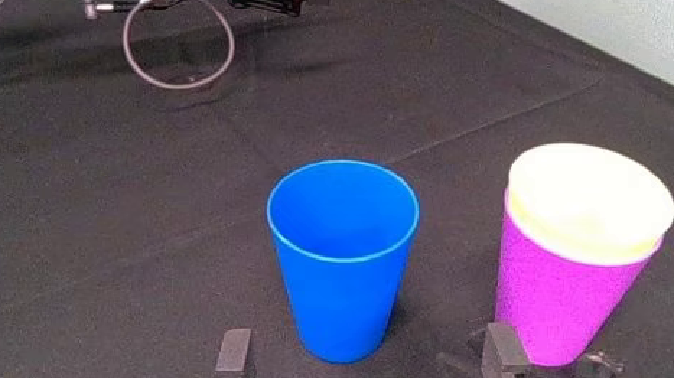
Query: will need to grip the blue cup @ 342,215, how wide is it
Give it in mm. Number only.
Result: 57
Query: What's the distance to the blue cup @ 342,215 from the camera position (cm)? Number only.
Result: 27.9
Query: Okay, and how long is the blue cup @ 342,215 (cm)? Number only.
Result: 9.1
